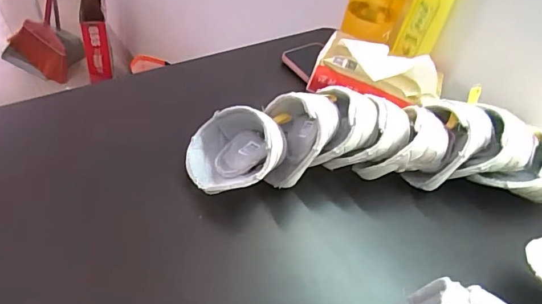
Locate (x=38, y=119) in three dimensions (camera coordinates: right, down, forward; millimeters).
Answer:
(-268, -38, 487)

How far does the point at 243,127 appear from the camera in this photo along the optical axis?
47.7cm

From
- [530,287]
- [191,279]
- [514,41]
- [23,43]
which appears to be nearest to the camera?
[191,279]

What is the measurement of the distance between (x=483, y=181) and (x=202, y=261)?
310 millimetres

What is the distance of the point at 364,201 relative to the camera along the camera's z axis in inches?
19.05

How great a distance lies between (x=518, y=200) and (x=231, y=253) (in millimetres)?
331

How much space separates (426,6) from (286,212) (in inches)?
12.82

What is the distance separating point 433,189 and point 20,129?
46.3cm

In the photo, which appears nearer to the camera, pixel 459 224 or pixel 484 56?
pixel 459 224

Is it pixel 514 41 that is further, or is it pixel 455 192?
pixel 514 41

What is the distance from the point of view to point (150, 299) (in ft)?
1.33

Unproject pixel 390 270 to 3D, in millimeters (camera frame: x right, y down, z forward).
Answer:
(112, 113, 429)

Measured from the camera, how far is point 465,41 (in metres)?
0.60

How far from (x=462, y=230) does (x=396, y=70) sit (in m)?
0.19

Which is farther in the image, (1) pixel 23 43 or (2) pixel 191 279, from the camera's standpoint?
(1) pixel 23 43

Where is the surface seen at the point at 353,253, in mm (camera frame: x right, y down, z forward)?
(79, 98, 433)

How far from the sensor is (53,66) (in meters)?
1.76

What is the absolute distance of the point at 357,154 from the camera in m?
0.46

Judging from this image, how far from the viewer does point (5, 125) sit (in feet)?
1.55

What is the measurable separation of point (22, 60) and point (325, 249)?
5.941 feet

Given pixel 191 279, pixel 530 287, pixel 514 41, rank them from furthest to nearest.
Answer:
pixel 514 41 > pixel 530 287 > pixel 191 279

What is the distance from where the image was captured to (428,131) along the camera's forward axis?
0.47 m

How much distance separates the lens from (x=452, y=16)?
574 millimetres
